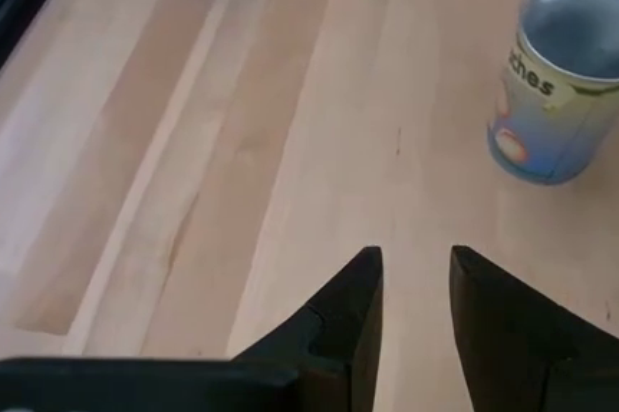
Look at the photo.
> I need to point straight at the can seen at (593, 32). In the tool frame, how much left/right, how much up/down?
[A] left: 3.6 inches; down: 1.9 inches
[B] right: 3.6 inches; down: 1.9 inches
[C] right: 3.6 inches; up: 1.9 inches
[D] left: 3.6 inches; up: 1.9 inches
[C] right: 3.6 inches; up: 1.9 inches
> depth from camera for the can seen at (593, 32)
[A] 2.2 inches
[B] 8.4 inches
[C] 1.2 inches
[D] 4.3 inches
[B] 8.4 inches
